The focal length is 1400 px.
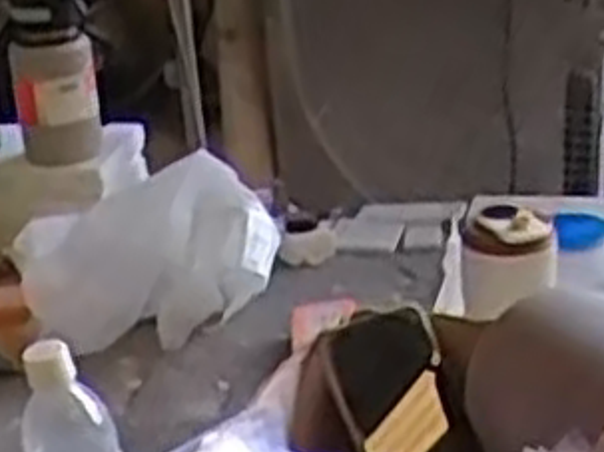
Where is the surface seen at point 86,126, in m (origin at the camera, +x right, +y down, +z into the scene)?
(-0.232, -0.108, 1.497)

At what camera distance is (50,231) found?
4.670 feet

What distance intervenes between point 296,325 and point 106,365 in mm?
183

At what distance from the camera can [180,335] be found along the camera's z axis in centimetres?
130.7

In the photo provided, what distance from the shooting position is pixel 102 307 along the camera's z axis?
1.389m

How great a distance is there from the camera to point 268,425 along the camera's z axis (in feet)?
2.636

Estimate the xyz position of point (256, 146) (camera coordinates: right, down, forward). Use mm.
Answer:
(-97, -169, 2961)

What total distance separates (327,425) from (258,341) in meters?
0.392

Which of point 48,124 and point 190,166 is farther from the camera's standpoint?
point 48,124

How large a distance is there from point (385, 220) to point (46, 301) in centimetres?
35.3

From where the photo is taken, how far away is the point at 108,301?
1395 millimetres

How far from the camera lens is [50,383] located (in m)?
0.899

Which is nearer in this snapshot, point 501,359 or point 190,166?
point 501,359

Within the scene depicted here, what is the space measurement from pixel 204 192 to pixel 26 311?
8.58 inches

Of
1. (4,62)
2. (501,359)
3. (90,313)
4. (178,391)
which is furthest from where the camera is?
(4,62)

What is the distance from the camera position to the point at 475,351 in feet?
2.719

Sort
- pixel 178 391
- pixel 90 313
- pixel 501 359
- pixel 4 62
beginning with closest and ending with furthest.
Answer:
pixel 501 359 < pixel 178 391 < pixel 90 313 < pixel 4 62

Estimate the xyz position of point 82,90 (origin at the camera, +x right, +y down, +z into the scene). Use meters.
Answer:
(-0.237, -0.147, 1.503)

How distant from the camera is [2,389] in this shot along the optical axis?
127.6 cm

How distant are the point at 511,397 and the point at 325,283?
1.846ft

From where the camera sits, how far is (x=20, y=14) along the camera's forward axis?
5.184ft

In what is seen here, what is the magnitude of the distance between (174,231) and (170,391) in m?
0.193

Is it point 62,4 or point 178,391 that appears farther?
point 62,4
